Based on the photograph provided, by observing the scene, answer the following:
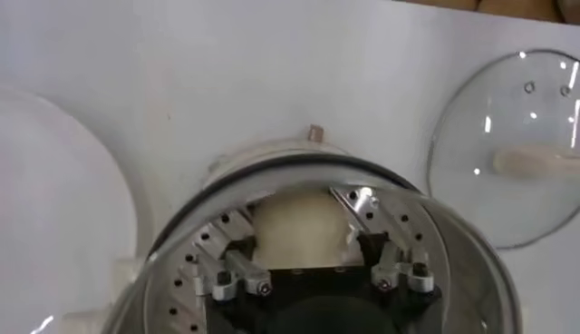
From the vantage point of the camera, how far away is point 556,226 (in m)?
0.484

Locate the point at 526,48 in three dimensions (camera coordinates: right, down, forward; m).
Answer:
(0.321, -0.169, 0.404)

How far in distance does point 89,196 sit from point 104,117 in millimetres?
98

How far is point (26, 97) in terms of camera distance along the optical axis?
31.8cm

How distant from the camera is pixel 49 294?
0.390 meters

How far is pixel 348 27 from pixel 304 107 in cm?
10.9

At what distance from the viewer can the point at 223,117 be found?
0.367m

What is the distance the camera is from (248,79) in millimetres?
359

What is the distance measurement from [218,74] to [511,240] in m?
0.509

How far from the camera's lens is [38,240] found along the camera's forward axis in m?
0.370

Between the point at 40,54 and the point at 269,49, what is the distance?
24.7 centimetres

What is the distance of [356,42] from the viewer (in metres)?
0.367

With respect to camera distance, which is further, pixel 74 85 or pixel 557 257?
pixel 557 257

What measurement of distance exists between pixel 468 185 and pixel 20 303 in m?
0.641

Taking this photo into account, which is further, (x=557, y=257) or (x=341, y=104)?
(x=557, y=257)

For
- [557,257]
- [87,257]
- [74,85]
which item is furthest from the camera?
[557,257]

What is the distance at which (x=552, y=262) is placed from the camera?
0.503m

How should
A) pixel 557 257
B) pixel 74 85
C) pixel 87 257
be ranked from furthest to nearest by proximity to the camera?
1. pixel 557 257
2. pixel 87 257
3. pixel 74 85

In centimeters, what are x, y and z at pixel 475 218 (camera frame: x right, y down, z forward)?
(28.4, 7.1, 46.0)

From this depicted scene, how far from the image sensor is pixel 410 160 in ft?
1.379

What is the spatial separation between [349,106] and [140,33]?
0.259m

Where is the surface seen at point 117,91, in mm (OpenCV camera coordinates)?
(-201, -93, 339)
